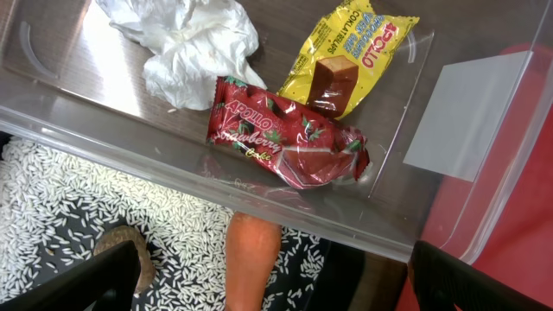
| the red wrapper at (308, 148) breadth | 4.9 centimeters |
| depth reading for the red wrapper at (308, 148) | 18.6 centimeters |
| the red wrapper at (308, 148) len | 10.7 centimeters |
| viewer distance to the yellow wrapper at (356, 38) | 18.6 centimeters |
